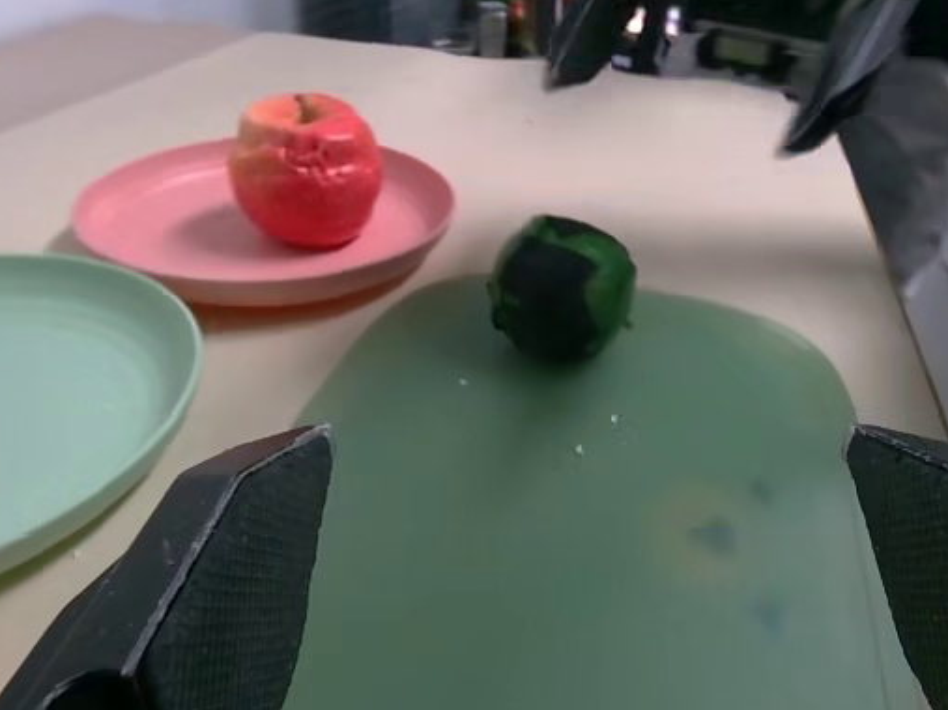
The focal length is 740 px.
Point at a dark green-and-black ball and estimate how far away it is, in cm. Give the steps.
Pixel: (561, 286)
Edges: (539, 358), (584, 223)
Size in pixels = sqrt((584 - 539)^2 + (358 - 223)^2) = 142 px
Real size: about 5.6 cm
Depth = focal length * real size / size in pixels = 740 * 5.6 / 142 = 29.2 cm
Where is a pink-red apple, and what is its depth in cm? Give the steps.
Pixel: (307, 170)
Edges: (285, 241), (328, 96)
Size in pixels = sqrt((328 - 285)^2 + (241 - 96)^2) = 151 px
Real size: about 7.7 cm
Depth = focal length * real size / size in pixels = 740 * 7.7 / 151 = 37.7 cm
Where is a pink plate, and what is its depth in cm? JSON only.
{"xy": [161, 215], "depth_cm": 38.6}
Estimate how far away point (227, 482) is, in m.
0.072
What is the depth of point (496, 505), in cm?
24.4
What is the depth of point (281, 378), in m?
0.294
